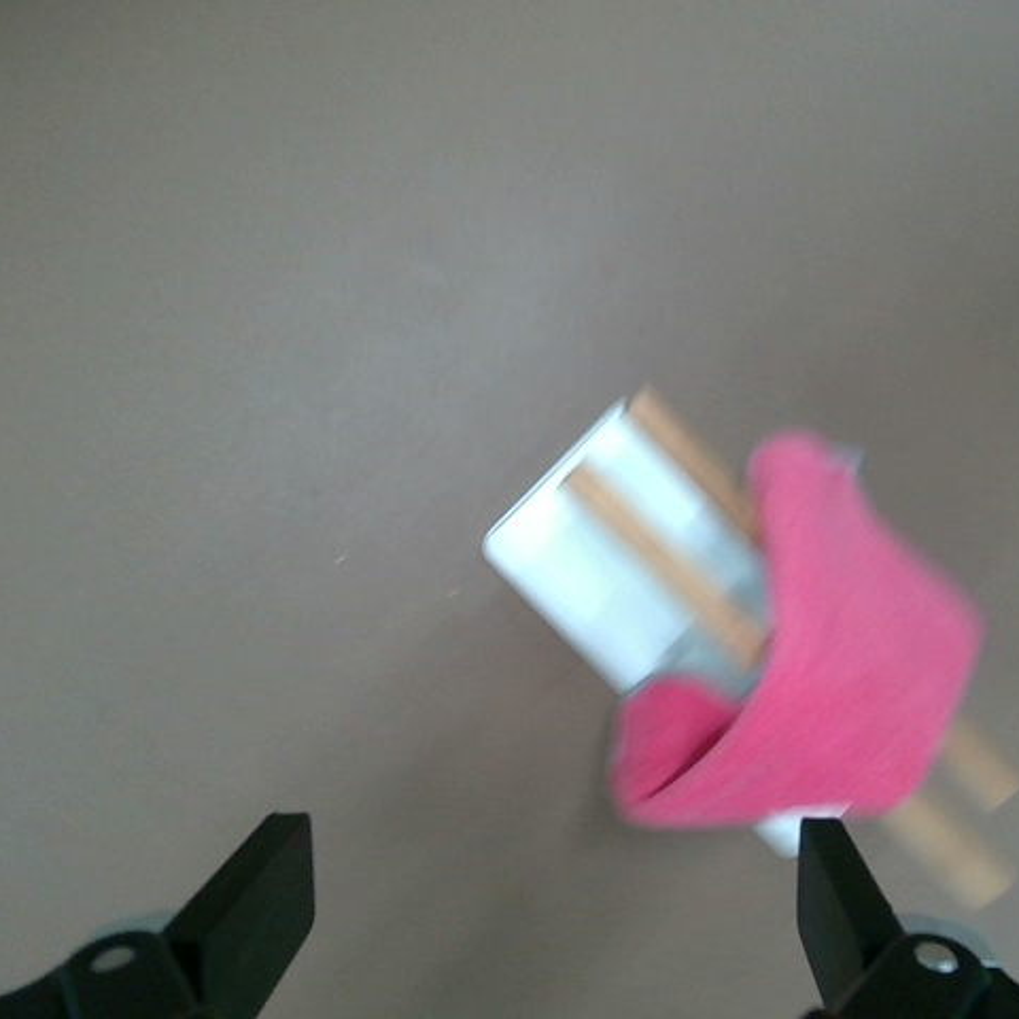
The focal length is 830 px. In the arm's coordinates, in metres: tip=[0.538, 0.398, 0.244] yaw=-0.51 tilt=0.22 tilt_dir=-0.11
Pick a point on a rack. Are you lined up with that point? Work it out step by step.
Rack: at (584, 572)
Spot straight below the gripper: (491, 646)
Error right in the image ≈ 0.047 m
Error up in the image ≈ 0.034 m
Image right, in the arm's axes = (cos(yaw), sin(yaw)) = (cos(-0.51), sin(-0.51)) = (0.873, -0.488)
Image up, in the arm's axes = (-sin(yaw), cos(yaw)) = (0.488, 0.873)
Move = error right × image right + error up × image up = 0.047 × (0.873, -0.488) + 0.034 × (0.488, 0.873) = (0.058, 0.007) m
Goal = tip + move = (0.538, 0.398) + (0.058, 0.007) = (0.596, 0.405) m
Length of the move = √(0.058² + 0.007²) = 0.058 m
Lined up (within 0.02 m)? 0.058 ≥ 0.02, so no
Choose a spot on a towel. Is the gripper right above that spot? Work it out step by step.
Towel: at (862, 640)
Spot straight below the gripper: (491, 646)
Error right in the image ≈ 0.135 m
Error up in the image ≈ 0.013 m
Image right, in the arm's axes = (cos(yaw), sin(yaw)) = (cos(-0.51), sin(-0.51)) = (0.873, -0.488)
Image up, in the arm's axes = (-sin(yaw), cos(yaw)) = (0.488, 0.873)
Move = error right × image right + error up × image up = 0.135 × (0.873, -0.488) + 0.013 × (0.488, 0.873) = (0.124, -0.055) m
Goal = tip + move = (0.538, 0.398) + (0.124, -0.055) = (0.662, 0.343) m
Length of the move = √(0.124² + (-0.055)²) = 0.136 m
Lined up (within 0.02 m)? 0.136 ≥ 0.02, so no
